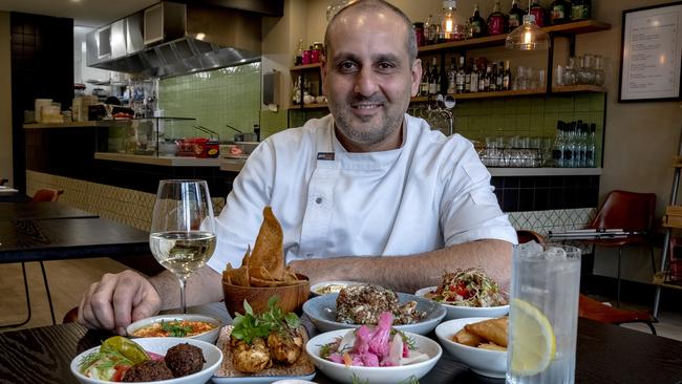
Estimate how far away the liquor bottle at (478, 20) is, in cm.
583.2
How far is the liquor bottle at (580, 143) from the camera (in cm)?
526.6
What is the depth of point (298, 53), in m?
8.031
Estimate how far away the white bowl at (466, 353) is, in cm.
88.0
